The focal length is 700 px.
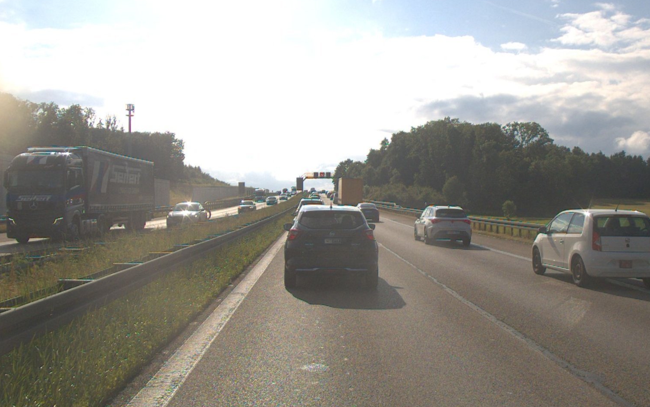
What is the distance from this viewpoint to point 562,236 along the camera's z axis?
1456 centimetres

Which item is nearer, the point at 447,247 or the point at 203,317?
the point at 203,317

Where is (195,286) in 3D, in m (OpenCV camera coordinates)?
(-1.96, 1.19, 10.55)

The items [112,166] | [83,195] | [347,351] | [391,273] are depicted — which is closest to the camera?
[347,351]

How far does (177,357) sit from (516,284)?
839 cm

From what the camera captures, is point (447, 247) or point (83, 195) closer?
point (447, 247)

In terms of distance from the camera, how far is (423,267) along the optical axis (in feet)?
56.1

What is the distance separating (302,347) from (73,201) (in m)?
25.2

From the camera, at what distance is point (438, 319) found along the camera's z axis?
949cm

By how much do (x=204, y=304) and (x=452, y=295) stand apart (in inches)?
167

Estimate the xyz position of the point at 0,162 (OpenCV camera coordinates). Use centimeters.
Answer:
(-2577, -308, 5573)

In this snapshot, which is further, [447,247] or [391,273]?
[447,247]

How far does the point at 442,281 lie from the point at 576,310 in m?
3.91

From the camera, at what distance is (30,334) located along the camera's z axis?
5.28m

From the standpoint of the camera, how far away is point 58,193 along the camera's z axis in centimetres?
3023

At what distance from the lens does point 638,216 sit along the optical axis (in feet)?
43.5

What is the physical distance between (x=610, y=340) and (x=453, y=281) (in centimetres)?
613

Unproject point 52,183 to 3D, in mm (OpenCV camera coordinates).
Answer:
(-12564, -866, 32309)

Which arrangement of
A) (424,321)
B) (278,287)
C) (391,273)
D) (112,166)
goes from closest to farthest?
(424,321)
(278,287)
(391,273)
(112,166)

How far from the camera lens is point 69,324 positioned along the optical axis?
20.5 ft

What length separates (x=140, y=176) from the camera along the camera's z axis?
41573 mm

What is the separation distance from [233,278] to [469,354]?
24.6 ft

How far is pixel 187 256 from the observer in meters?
12.2
